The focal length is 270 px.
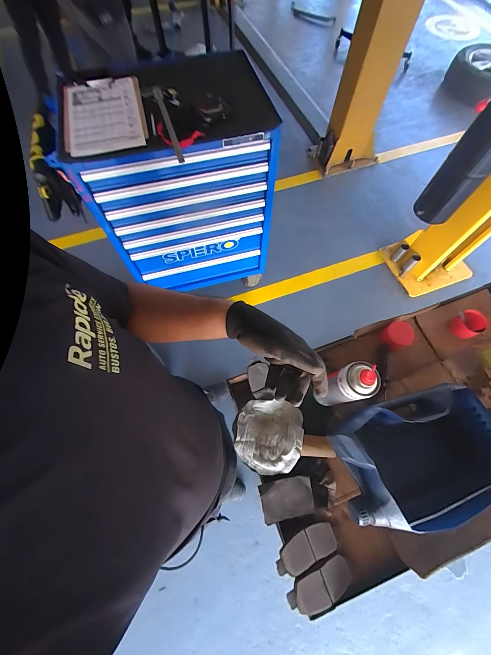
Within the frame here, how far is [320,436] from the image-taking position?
0.600m

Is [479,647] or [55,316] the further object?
[479,647]

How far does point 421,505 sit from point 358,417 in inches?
8.27

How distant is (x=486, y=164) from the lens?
43.40 inches

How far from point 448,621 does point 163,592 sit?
3.819 ft

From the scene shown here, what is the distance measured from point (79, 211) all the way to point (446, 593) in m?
2.173

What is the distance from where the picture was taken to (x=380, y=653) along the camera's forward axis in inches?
40.24

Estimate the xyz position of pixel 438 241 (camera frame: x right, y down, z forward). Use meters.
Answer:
(1.117, -0.501, 1.560)

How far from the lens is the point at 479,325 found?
27.34 inches

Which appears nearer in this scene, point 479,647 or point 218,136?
point 218,136

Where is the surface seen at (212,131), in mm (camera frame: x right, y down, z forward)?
(-102, -601, 829)

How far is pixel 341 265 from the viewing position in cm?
176.6

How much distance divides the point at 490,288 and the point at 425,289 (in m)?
1.032

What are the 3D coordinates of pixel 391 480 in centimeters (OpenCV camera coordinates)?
(30.4, 31.9, 56.2)

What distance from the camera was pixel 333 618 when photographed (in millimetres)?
1089

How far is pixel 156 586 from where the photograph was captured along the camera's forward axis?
3.779ft

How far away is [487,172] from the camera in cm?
111.3

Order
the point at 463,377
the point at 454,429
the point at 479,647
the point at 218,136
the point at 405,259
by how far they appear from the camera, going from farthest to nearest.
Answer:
the point at 405,259 → the point at 479,647 → the point at 218,136 → the point at 463,377 → the point at 454,429

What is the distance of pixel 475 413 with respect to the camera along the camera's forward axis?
0.566 metres

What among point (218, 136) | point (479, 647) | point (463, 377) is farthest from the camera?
point (479, 647)

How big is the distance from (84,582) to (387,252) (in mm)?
2074

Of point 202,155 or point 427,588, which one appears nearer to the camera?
point 202,155

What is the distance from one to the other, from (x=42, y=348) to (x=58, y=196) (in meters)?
1.066
